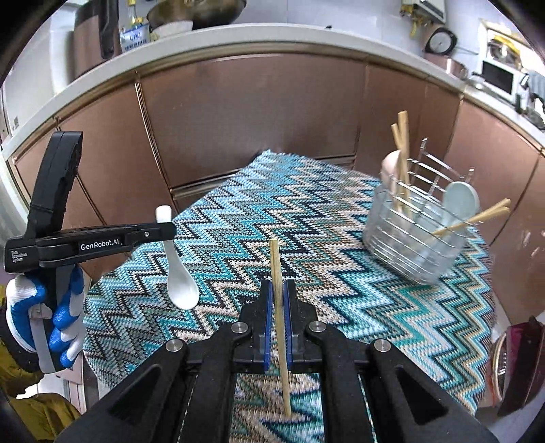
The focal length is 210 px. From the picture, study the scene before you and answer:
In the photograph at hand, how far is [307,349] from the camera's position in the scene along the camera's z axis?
0.07m

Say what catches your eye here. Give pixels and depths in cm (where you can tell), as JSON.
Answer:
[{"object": "white counter", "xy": [238, 37]}, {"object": "spoon", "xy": [179, 273], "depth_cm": 23.0}, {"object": "wooden chopstick", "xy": [279, 307]}]

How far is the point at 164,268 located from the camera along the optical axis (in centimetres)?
28.4

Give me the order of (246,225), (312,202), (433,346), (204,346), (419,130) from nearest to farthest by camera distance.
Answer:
1. (204,346)
2. (433,346)
3. (246,225)
4. (312,202)
5. (419,130)

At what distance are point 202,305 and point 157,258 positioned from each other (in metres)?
0.12

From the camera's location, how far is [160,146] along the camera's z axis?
0.42 m

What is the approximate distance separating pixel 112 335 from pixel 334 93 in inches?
26.87

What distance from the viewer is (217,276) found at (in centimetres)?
27.7

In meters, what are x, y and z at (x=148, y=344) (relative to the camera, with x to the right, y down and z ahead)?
(-0.164, 0.144, 0.202)

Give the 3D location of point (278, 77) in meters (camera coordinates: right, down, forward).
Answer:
(0.003, -0.354, 0.386)

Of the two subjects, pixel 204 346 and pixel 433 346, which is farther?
pixel 433 346

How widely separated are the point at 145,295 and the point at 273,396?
0.22 m

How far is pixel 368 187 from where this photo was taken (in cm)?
39.7

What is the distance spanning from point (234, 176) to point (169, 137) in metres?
0.19

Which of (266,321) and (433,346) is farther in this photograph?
(433,346)

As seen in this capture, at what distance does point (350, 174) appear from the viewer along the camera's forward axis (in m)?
0.43

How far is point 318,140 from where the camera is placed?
21.32 inches

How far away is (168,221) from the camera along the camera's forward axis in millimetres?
196
